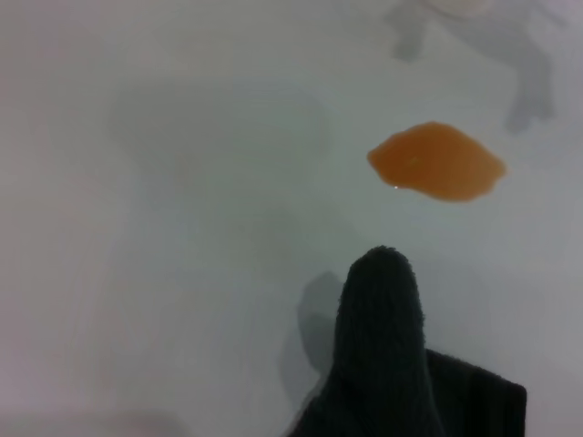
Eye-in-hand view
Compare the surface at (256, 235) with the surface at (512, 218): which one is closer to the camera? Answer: surface at (256, 235)
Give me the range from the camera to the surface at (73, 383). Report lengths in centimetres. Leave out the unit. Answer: 19.0
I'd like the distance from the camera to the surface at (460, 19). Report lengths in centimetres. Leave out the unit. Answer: 34.1
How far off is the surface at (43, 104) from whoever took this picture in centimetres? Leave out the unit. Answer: 23.9
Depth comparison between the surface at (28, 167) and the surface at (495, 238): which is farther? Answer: surface at (495, 238)
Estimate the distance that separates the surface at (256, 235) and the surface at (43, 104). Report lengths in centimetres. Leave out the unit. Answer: 10.7
